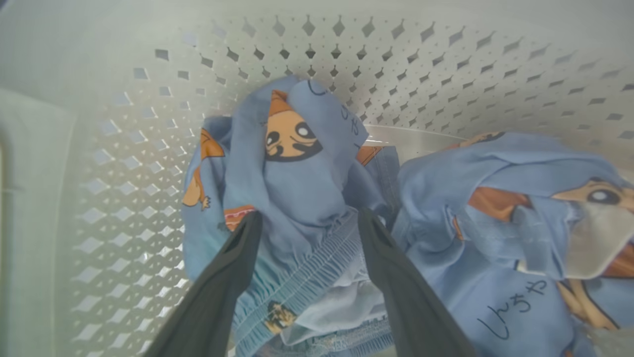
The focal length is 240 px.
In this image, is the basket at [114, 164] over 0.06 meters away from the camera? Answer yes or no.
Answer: Yes
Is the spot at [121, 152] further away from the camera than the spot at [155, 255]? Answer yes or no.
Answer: No
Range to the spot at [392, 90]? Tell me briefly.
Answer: 0.121 meters.
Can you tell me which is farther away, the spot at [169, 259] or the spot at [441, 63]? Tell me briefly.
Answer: The more distant is the spot at [169, 259].
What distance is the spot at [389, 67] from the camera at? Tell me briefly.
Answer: About 0.105 meters from the camera.
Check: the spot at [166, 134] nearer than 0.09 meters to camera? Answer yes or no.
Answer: No
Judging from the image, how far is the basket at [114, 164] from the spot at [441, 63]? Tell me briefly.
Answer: approx 0.157 meters
